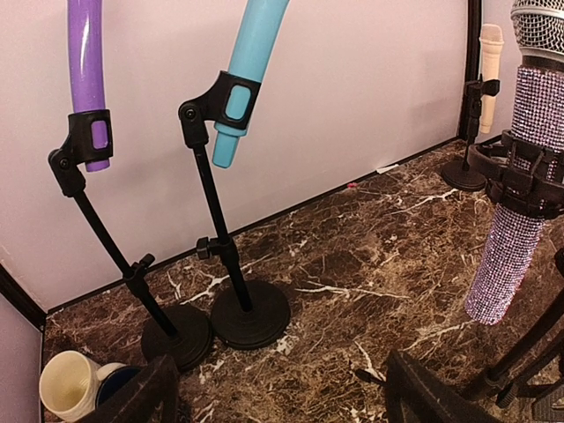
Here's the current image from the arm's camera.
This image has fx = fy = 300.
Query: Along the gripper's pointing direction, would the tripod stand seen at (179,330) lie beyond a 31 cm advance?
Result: No
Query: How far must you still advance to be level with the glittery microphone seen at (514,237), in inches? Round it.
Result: The glittery microphone seen at (514,237) lies ahead of the gripper tips, along the gripper axis, by 3 in.
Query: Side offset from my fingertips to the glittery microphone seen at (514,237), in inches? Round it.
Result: The left-right offset of the glittery microphone seen at (514,237) with respect to the end effector is 6 in to the right.
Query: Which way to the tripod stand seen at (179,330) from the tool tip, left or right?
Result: The side of the gripper that the tripod stand seen at (179,330) is on is the left.
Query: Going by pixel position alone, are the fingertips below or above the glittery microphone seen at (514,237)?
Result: In the picture, the fingertips are below the glittery microphone seen at (514,237).
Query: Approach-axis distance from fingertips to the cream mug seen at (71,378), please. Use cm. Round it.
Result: In the gripper's forward direction, the gap from the tips to the cream mug seen at (71,378) measures 12 cm.
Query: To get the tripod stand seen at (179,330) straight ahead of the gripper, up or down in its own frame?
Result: In the gripper's own frame, the vertical direction toward the tripod stand seen at (179,330) is down.
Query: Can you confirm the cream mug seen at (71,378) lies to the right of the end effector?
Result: No
